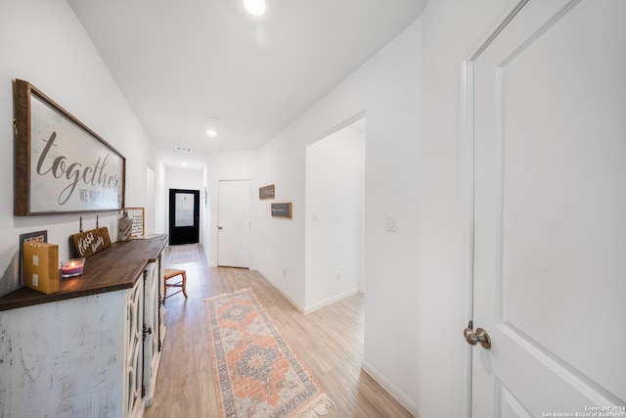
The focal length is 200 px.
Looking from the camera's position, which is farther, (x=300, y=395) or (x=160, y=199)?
(x=160, y=199)

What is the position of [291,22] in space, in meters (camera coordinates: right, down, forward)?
(-0.13, -1.19, 1.28)

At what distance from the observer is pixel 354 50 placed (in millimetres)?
1543

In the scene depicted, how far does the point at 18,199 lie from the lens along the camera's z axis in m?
0.80

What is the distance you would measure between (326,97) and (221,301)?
9.61 feet

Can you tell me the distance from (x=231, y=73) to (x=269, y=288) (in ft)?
9.56

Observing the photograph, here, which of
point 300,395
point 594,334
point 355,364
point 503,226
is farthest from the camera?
point 355,364

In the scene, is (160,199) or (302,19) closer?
(302,19)

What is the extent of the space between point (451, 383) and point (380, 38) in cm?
207

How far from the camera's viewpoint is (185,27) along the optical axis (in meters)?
1.33

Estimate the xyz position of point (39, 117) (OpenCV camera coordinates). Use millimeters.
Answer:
(-1197, -398, 884)

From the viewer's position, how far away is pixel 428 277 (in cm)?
106

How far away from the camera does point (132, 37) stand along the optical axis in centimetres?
140

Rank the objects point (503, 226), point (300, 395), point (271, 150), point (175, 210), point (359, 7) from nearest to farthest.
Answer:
point (503, 226) < point (359, 7) < point (300, 395) < point (271, 150) < point (175, 210)

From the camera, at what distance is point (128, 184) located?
7.38 ft

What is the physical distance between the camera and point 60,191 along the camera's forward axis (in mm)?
1023

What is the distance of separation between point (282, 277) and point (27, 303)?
2.59 m

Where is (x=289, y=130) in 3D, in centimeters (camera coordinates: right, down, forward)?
(-35, -114, 294)

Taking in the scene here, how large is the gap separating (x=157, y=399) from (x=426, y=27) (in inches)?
116

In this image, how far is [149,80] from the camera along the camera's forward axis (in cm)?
187

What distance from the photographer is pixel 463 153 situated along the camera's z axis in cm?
84

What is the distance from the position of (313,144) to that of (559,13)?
218 cm

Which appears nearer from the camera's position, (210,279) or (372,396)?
(372,396)
